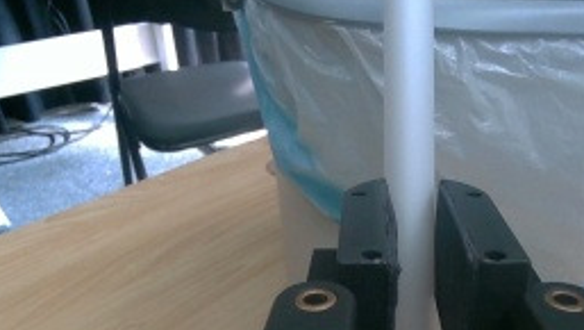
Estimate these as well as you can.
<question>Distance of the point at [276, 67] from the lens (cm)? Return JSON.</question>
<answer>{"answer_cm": 20.0}</answer>
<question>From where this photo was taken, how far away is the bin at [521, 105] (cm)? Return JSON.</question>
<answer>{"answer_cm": 16.9}</answer>
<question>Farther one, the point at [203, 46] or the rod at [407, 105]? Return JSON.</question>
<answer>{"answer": "point at [203, 46]"}</answer>
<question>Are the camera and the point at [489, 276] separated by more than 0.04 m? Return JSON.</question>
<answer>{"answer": true}</answer>
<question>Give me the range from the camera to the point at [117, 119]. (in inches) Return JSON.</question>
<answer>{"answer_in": 44.6}</answer>
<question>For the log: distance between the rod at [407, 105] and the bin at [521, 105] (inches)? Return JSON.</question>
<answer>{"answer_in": 3.6}</answer>
